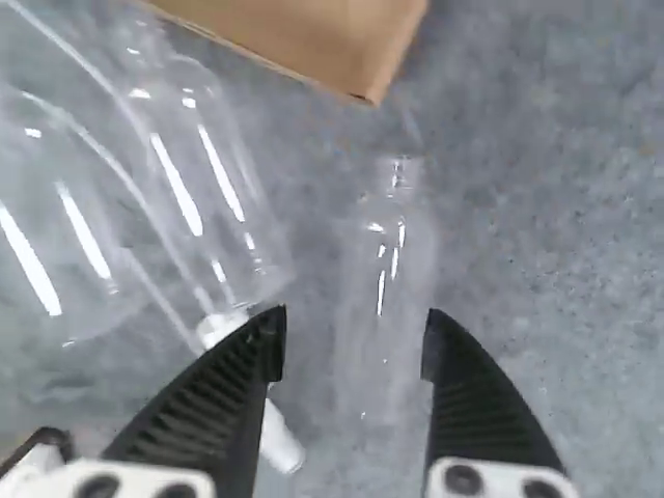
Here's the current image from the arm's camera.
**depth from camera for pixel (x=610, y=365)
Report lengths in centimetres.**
24.8 cm.

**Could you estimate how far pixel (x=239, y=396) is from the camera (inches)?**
4.0 in.

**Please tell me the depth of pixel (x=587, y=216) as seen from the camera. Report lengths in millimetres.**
221 mm.

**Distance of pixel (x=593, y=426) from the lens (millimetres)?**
259 mm.

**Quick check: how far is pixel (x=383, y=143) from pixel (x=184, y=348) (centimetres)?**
13.7 cm.

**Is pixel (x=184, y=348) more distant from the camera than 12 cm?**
Yes.

